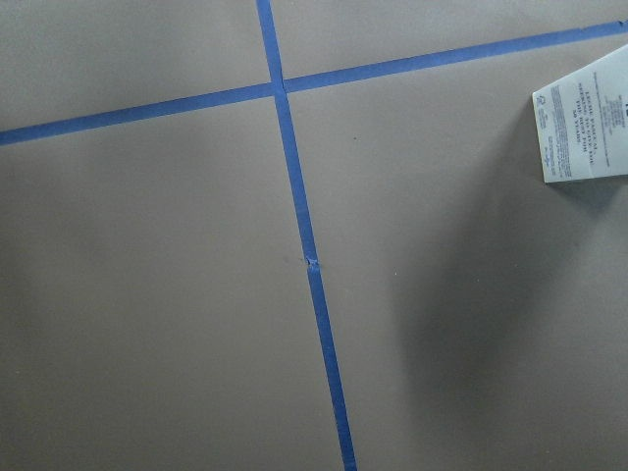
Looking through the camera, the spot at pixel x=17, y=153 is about 335 mm away.
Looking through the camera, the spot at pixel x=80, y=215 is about 340 mm away.
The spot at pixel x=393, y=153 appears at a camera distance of 345 mm.
